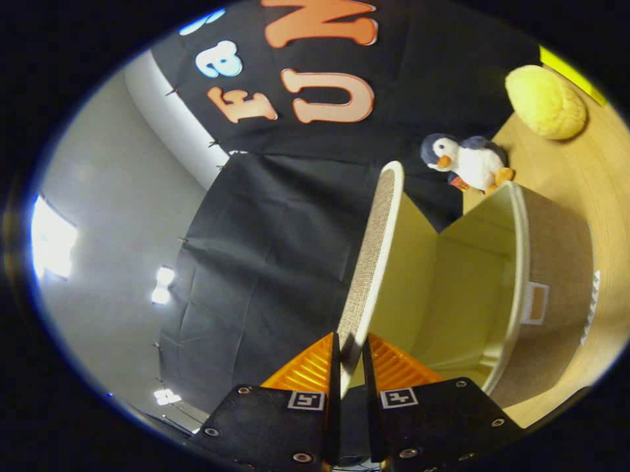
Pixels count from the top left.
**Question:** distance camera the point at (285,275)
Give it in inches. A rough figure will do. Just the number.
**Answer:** 40

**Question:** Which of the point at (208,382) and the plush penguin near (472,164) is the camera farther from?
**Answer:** point at (208,382)

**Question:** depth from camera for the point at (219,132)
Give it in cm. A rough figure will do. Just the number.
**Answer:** 108

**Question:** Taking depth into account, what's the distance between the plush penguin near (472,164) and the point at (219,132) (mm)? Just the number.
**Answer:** 1299

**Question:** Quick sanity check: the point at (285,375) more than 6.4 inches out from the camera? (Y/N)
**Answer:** N

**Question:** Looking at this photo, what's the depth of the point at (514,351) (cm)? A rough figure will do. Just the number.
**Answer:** 8

